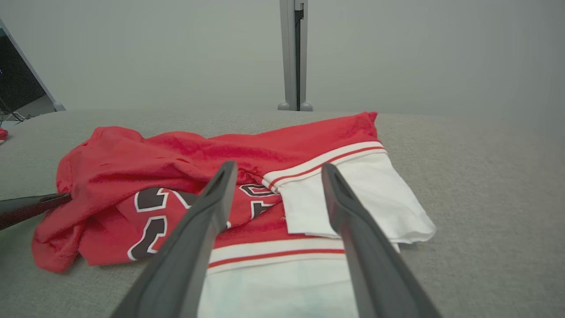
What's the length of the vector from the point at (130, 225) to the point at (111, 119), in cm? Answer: roughly 33.3 centimetres
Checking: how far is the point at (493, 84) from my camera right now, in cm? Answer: roughly 53.1 centimetres
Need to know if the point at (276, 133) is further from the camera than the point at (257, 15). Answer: no
